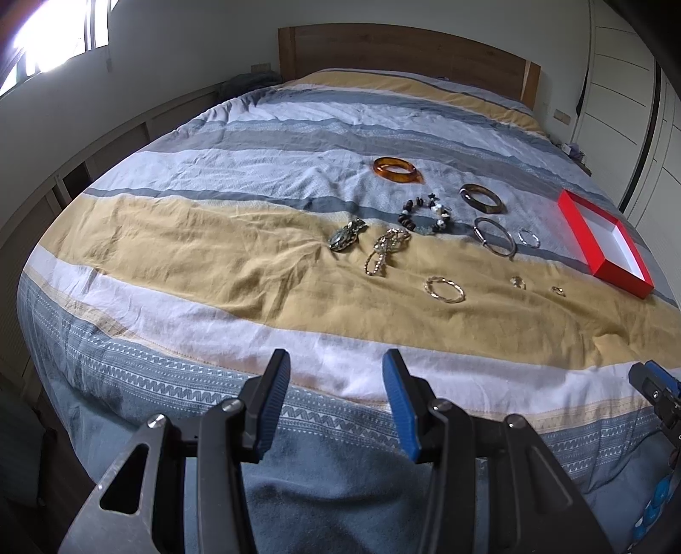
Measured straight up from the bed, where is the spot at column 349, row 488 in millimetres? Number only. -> 34
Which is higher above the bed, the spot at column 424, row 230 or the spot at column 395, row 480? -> spot at column 395, row 480
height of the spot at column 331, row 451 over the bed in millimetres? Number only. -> 29
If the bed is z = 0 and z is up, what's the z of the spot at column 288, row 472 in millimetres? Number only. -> 27
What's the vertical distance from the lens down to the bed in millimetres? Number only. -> 183
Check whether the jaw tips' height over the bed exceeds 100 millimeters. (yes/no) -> no
